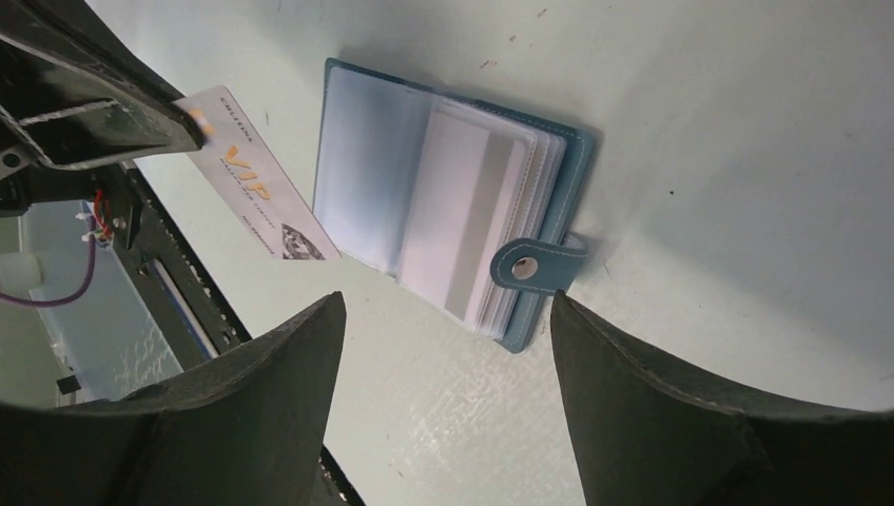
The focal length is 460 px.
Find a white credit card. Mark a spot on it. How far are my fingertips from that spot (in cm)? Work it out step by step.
Where the fingertips would meet: at (445, 304), depth ≈ 14.9 cm
White credit card: at (237, 163), depth ≈ 19.2 cm
Forward = object depth − fingertip depth = 19.2 − 14.9 = 4.3 cm
Right of the fingertips ≈ -8.9 cm
Down from the fingertips ≈ -5.5 cm
Straight-line distance = √(forward² + right² + down²) = √(4.3² + (-8.9)² + (-5.5)²) = 11.3 cm
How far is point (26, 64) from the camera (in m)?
0.18
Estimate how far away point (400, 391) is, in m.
0.27
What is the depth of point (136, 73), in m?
0.18
